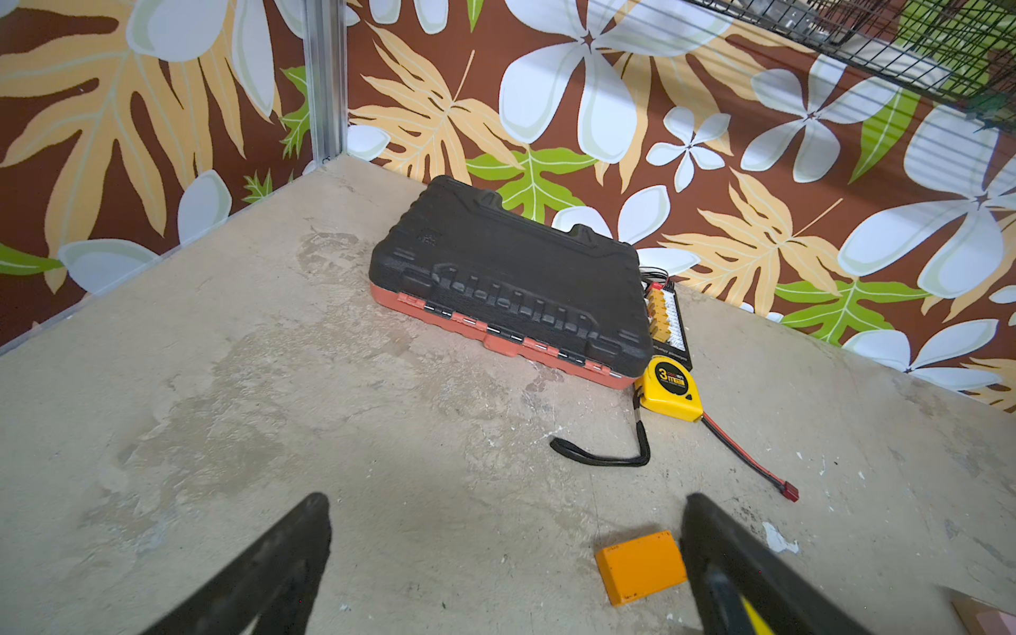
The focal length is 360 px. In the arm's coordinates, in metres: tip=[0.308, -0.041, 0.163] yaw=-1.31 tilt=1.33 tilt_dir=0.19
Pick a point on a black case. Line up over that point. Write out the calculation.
Black case: pixel (552, 285)
Going straight down, the gripper lands: below the image
Offset right in the image ≈ 0.076 m
Offset up in the image ≈ 0.237 m
Image right, in the arm's axes = (cos(yaw), sin(yaw)) = (cos(-1.31), sin(-1.31)) = (0.258, -0.966)
Image up, in the arm's axes = (-sin(yaw), cos(yaw)) = (0.966, 0.258)
Move = offset right × image right + offset up × image up = 0.076 × (0.258, -0.966) + 0.237 × (0.966, 0.258) = (0.249, -0.012) m
New position = tip + move = (0.308, -0.041) + (0.249, -0.012) = (0.557, -0.053) m
Length of the move = √(0.249² + (-0.012)²) = 0.249 m
Lined up already (within 0.02 m)? 0.249 ≥ 0.02, so no
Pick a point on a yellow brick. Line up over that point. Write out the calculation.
Yellow brick: pixel (640, 565)
Going straight down, the gripper lands: below the image
Offset right in the image ≈ 0.134 m
Offset up in the image ≈ 0.037 m
Image right, in the arm's axes = (cos(yaw), sin(yaw)) = (cos(-1.31), sin(-1.31)) = (0.258, -0.966)
Image up, in the arm's axes = (-sin(yaw), cos(yaw)) = (0.966, 0.258)
Move = offset right × image right + offset up × image up = 0.134 × (0.258, -0.966) + 0.037 × (0.966, 0.258) = (0.070, -0.120) m
New position = tip + move = (0.308, -0.041) + (0.070, -0.120) = (0.378, -0.161) m
Length of the move = √(0.070² + (-0.120)²) = 0.139 m
Lined up already (within 0.02 m)? 0.139 ≥ 0.02, so no
